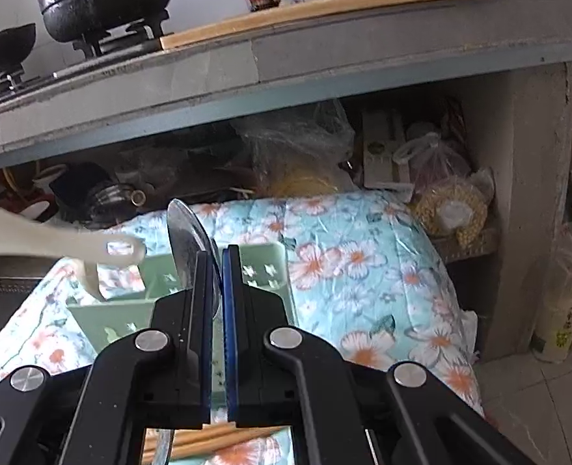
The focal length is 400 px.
Need the camera-distance difference: the point at column 25, row 155 minus the point at column 463, row 12. I need it in mm. Roughly is fine. Digits only.

185

The point at column 268, row 218 to the point at column 463, row 12, how far, in mm? Roughly is fine. Digits only.

396

The point at column 515, row 364 farther than the point at column 555, row 214 by, in mm? Roughly is fine. Digits only.

196

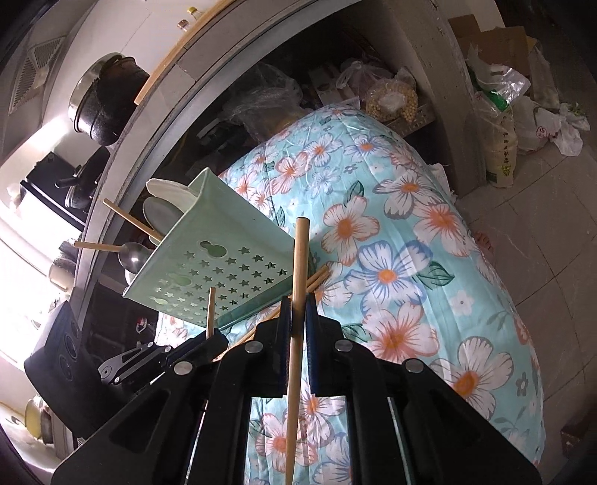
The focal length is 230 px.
Need the camera-distance difference: the point at column 324, row 225 minus the point at column 357, row 413. I need it in mm. Roughly is fine. Digits only.

204

The point at column 485, row 302 to the point at column 357, row 413, how far, in mm? Roughly is fine. Digits only.

140

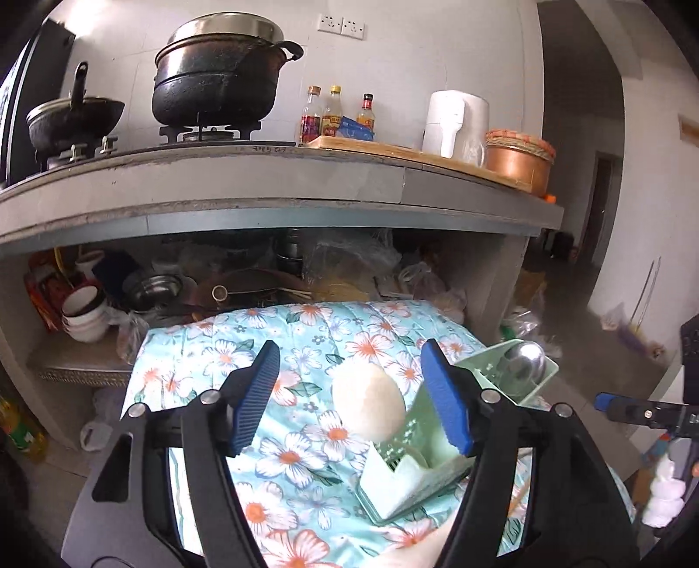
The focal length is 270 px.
Need the camera-distance difference: the point at column 578, row 296 minus the point at column 410, row 333. I need it in mm. Roughly is fine. Digits only.

1722

The point at column 140, row 375 to the point at column 410, row 333, how far, in mm? Roughly is fine. Digits only.

435

